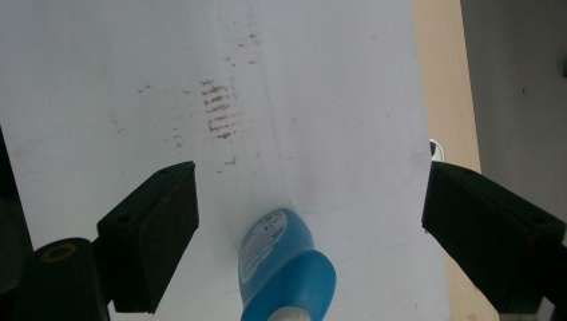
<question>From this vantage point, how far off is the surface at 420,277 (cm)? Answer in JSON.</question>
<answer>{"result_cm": 40.4}</answer>
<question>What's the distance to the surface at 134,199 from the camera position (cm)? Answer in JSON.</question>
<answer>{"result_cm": 7.4}</answer>
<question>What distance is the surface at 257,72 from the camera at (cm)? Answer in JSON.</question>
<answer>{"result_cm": 35.3}</answer>
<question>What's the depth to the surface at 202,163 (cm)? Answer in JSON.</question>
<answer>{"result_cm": 35.3}</answer>
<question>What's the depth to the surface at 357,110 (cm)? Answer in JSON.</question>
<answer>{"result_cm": 37.4}</answer>
